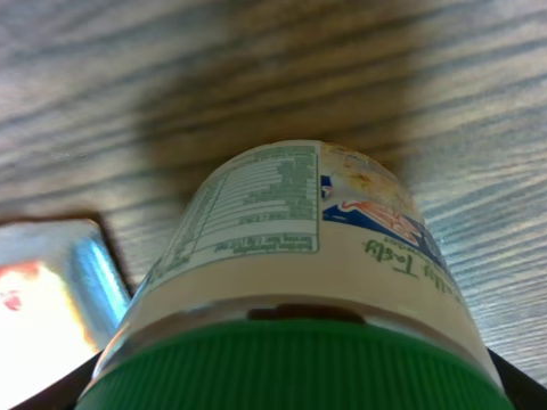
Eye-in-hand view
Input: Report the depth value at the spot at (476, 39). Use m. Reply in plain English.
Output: The spot at (476, 39) sits 0.082 meters from the camera.
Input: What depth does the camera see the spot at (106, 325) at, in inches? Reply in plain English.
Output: The spot at (106, 325) appears at a camera distance of 4.4 inches.
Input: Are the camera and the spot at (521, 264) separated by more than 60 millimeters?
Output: yes
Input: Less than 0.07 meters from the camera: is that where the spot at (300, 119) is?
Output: no
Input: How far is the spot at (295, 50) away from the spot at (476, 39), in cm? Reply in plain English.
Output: The 3D distance between the spot at (295, 50) and the spot at (476, 39) comes to 4.3 centimeters.
